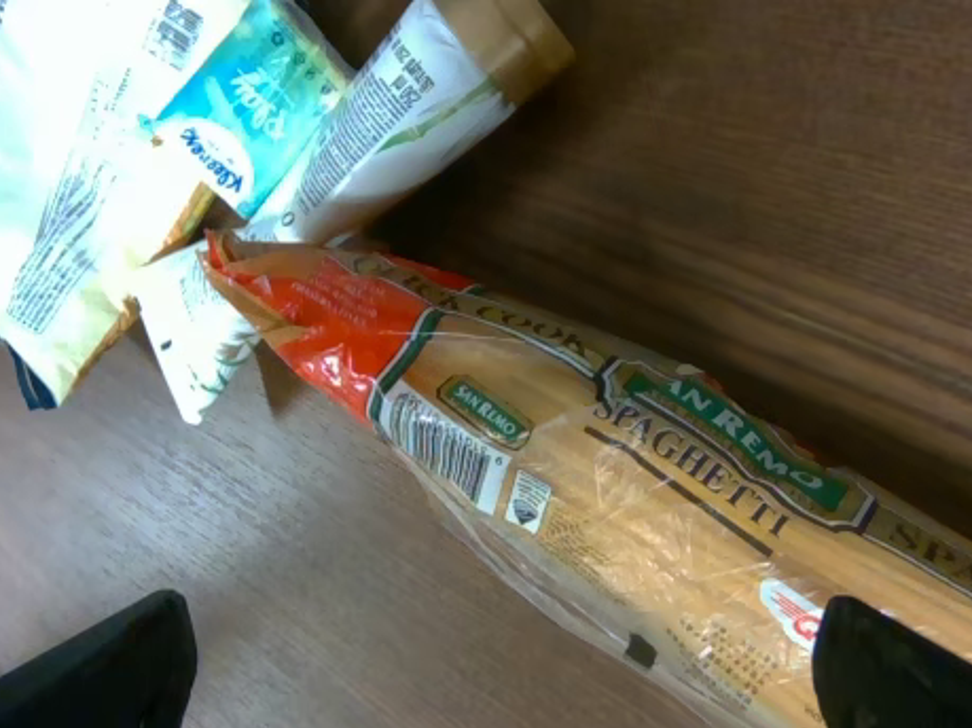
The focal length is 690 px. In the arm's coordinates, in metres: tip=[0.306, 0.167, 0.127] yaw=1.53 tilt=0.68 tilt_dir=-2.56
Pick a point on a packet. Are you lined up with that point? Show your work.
Packet: at (642, 504)
Where the gripper would land if lowered vertically: (648, 554)
Gap right in the picture ≈ 0.000 m
Gap up in the picture ≈ 0.012 m
Picture right, in the arm's axes = (cos(yaw), sin(yaw)) = (cos(1.53), sin(1.53)) = (0.041, 0.999)
Picture up, in the arm's axes = (-sin(yaw), cos(yaw)) = (-0.999, 0.041)
Move = gap right × picture right + gap up × picture up = 0.000 × (0.041, 0.999) + 0.012 × (-0.999, 0.041) = (-0.012, 0.000) m
New position = tip + move = (0.306, 0.167) + (-0.012, 0.000) = (0.294, 0.167) m
Length of the move = √((-0.012)² + 0.000²) = 0.012 m
Lined up (within 0.02 m)? 0.012 < 0.02, so yes
